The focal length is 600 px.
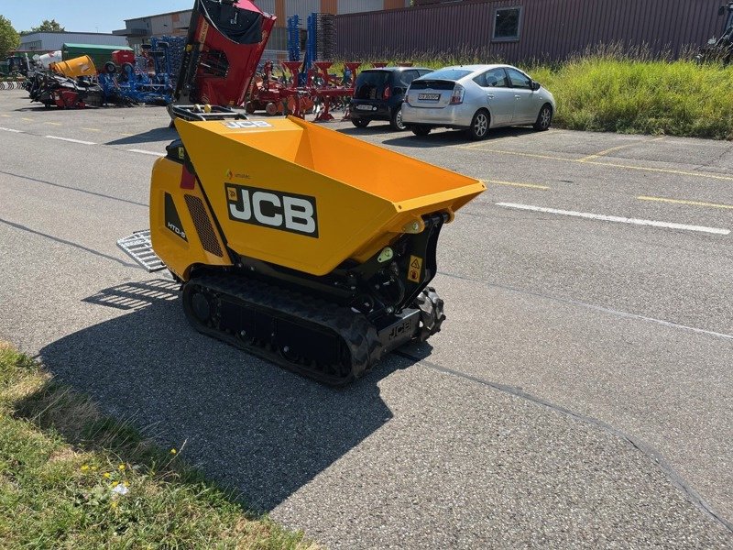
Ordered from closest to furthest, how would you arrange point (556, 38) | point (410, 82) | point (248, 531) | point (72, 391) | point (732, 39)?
point (248, 531) < point (72, 391) < point (410, 82) < point (732, 39) < point (556, 38)

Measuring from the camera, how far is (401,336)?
12.8 feet

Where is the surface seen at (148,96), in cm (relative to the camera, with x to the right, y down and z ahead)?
(-934, -765, 2578)

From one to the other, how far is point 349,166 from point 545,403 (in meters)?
2.05

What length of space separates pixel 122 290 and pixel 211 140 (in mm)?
2194

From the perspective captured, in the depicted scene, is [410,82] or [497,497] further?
[410,82]

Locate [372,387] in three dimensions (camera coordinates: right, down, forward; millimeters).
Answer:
(37, 694, 3713)

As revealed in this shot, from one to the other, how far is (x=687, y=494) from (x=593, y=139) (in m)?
12.8

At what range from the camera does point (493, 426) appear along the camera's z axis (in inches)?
131

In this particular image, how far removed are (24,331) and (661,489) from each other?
167 inches

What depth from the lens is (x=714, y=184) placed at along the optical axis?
9336 mm

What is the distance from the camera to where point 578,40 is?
25984 mm

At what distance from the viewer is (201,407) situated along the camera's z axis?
11.4 ft

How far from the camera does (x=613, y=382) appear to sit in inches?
149

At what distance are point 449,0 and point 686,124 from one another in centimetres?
2858

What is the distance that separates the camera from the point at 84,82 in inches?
987

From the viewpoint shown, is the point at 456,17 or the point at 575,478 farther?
the point at 456,17

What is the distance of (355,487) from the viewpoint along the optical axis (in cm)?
285

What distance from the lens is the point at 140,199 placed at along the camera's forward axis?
28.1ft

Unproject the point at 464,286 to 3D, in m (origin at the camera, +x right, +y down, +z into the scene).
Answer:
(0.88, 0.10, 5.43)

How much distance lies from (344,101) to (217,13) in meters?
8.10

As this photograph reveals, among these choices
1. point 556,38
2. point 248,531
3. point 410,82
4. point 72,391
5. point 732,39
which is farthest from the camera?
point 556,38

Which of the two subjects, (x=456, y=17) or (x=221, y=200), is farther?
(x=456, y=17)
